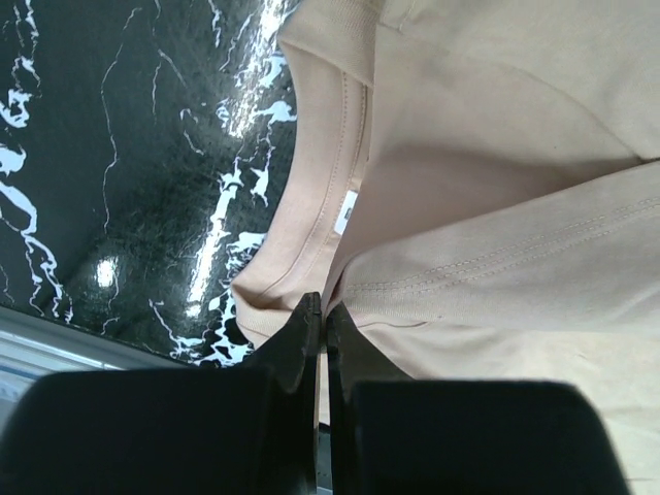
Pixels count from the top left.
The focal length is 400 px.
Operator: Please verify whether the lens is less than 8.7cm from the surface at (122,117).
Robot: No.
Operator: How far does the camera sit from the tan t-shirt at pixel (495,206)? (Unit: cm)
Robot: 17.1cm.
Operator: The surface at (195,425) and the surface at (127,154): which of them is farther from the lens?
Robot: The surface at (127,154).
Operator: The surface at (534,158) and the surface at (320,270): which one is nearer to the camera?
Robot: The surface at (534,158).
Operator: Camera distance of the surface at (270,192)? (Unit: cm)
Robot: 20.7cm.
